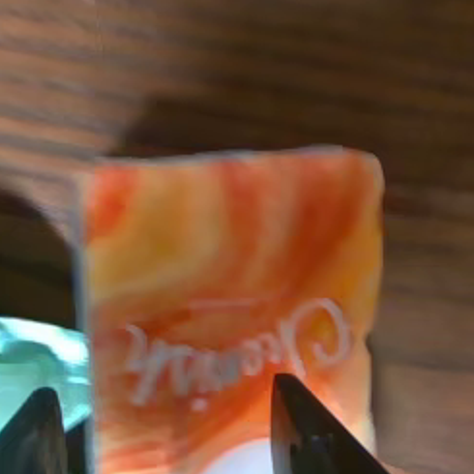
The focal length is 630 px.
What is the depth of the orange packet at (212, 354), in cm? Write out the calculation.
True size ≈ 4.9 cm
Edges: (91, 354), (368, 354)
Apparent size = 368 - 91 = 277 px
Distance from the camera = focal length × true size / apparent size = 630 × 4.9 / 277 = 11.1 cm
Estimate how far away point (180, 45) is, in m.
0.13
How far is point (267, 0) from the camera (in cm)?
12.9
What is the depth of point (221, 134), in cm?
13.1
